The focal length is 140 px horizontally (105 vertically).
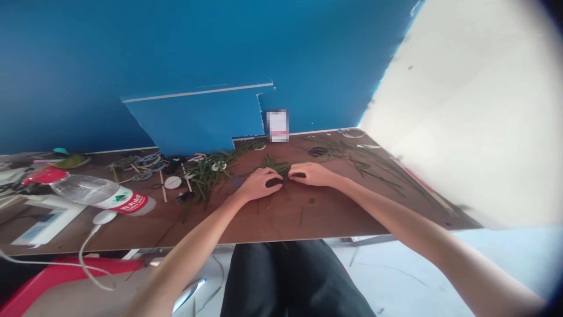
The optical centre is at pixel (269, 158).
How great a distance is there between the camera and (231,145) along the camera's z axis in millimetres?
545

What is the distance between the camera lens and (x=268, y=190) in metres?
0.36

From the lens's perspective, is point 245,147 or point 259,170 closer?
point 259,170

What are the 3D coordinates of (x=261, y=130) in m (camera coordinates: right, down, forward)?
(-0.031, -0.139, 0.513)

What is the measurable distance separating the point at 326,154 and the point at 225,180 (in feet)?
1.19

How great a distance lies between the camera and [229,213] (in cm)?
31.3

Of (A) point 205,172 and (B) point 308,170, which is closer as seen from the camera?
(B) point 308,170

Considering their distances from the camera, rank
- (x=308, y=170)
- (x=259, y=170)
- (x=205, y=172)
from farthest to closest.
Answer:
(x=205, y=172), (x=259, y=170), (x=308, y=170)

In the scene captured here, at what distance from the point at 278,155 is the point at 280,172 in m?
0.10

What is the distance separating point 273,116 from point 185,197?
1.488ft

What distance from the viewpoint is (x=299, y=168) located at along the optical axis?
368 millimetres

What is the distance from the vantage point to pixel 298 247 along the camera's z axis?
1.404 feet

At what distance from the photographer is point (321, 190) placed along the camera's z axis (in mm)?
378

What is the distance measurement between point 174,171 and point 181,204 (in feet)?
0.60

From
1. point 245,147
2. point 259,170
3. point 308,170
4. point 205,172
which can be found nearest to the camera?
point 308,170

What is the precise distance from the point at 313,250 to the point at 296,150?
1.422ft

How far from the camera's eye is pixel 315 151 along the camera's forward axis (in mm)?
508

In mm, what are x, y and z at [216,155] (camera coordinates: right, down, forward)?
(-208, -12, 535)

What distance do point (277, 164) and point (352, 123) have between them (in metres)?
0.42

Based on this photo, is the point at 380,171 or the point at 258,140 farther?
the point at 258,140

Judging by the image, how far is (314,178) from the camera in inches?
14.07

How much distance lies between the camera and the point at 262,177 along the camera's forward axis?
375 mm

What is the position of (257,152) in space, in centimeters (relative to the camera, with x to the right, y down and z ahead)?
(-4.9, -3.0, 54.2)
